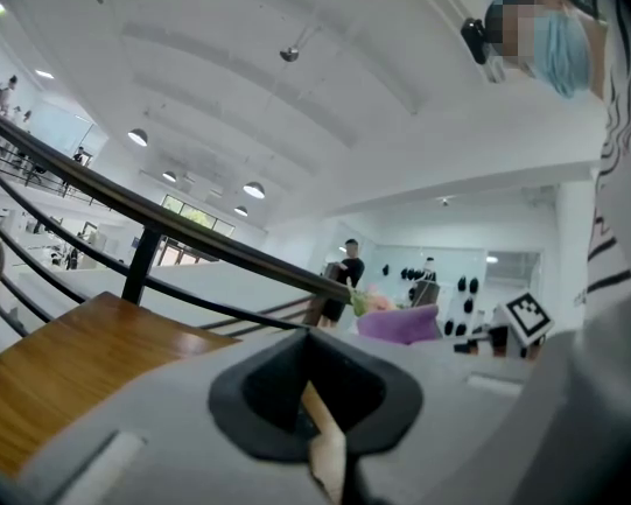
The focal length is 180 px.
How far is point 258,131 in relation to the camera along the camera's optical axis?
3.51 m

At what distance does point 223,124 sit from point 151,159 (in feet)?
9.79

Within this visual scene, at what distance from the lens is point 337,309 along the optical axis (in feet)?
8.81

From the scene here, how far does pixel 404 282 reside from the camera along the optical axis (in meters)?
4.01

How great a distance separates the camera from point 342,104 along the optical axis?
102.32 inches

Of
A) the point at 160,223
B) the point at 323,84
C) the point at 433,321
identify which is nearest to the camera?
the point at 433,321

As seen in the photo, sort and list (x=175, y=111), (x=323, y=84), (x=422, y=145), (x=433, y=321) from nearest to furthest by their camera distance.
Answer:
(x=433, y=321) → (x=422, y=145) → (x=323, y=84) → (x=175, y=111)

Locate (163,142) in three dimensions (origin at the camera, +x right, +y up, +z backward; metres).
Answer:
(-4.489, 3.279, -3.638)

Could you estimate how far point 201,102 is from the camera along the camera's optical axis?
276.8cm

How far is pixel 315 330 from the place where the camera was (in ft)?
0.34

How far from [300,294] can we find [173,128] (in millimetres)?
5572

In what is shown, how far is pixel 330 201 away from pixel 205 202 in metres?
4.47

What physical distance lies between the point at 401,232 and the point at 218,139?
5497 mm

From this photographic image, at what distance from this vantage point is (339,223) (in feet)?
14.04

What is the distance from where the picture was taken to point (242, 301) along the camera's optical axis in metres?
2.04

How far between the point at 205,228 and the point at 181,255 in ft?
18.99

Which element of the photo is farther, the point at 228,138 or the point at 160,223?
the point at 228,138

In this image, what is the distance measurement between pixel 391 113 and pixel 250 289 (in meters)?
3.66

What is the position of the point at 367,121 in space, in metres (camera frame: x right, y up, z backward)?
(1.034, 2.452, -2.818)

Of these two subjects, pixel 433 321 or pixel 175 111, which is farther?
pixel 175 111

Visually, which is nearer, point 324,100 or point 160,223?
point 160,223

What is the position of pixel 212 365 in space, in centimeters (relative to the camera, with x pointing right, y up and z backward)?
(-4.3, -4.9, -6.1)

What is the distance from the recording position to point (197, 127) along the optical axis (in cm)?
342.1
